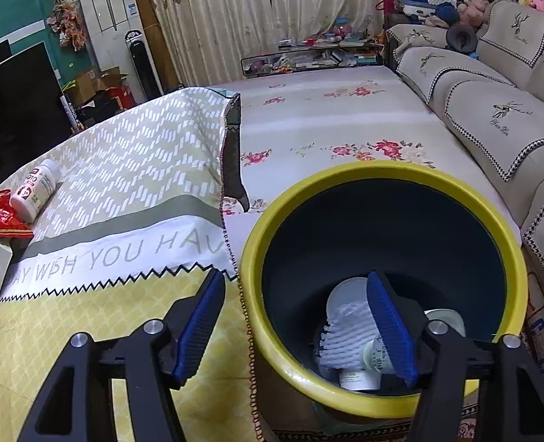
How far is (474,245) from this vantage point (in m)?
0.201

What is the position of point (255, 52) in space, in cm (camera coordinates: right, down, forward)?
(-19.8, -166.8, 230.4)

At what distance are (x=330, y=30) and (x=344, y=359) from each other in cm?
265.2

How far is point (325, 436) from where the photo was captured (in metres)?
0.556

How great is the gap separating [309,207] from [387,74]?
2.016 m

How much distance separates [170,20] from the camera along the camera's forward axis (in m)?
1.996

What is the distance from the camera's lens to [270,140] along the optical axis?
1278 mm

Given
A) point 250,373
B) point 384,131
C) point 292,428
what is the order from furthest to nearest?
1. point 384,131
2. point 292,428
3. point 250,373

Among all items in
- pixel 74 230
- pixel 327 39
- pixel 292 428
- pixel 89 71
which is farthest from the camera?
pixel 327 39

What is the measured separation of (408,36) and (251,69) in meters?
1.388

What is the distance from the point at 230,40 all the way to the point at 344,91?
1.419 metres

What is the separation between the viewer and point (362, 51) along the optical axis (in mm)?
1908

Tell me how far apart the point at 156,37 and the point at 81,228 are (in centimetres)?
270.5

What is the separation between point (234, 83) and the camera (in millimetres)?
2152

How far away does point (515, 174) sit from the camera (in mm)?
585

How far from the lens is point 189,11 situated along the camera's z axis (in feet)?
6.355

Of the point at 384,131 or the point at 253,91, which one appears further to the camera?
the point at 253,91

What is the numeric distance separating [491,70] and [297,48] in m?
1.655

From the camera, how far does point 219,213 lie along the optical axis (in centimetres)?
21.8

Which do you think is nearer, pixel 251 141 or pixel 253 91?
pixel 251 141

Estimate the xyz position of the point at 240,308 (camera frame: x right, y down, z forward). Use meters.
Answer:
(-0.019, 0.053, 0.155)

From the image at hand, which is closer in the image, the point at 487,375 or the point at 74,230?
the point at 487,375

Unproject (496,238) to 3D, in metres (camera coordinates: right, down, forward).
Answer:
(0.192, 0.018, 0.173)
